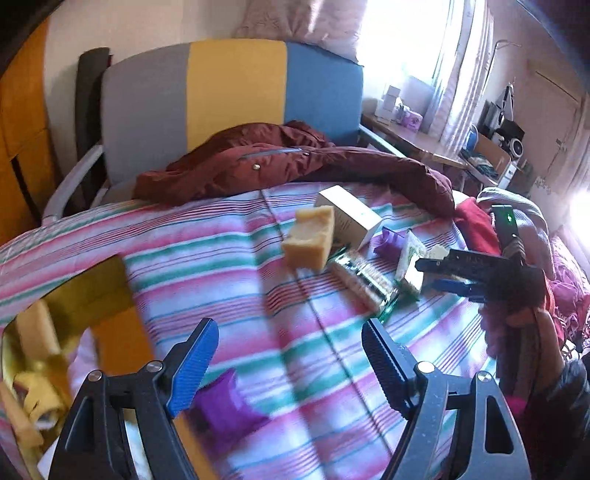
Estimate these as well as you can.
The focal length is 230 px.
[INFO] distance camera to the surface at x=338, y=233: 338 mm
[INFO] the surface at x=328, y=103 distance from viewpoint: 798 mm
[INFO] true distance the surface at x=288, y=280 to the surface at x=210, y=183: 203 mm
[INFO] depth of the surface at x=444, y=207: 436 mm
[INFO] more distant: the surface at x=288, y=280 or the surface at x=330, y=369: the surface at x=288, y=280
